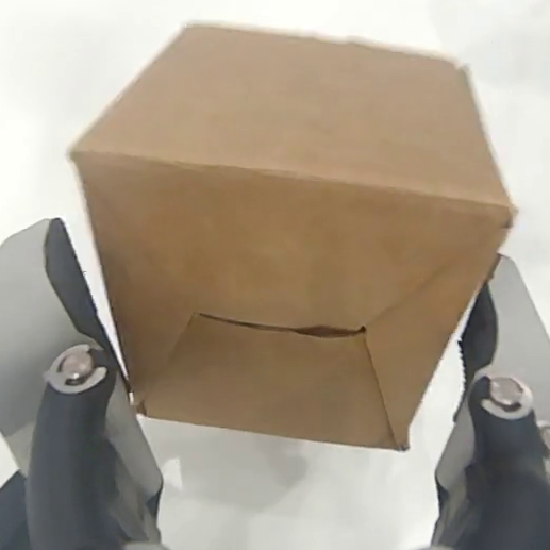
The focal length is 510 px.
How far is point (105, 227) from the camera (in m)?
0.089
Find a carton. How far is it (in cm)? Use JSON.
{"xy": [290, 219], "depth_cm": 8.5}
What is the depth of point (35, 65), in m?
0.217
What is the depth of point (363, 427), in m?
0.123
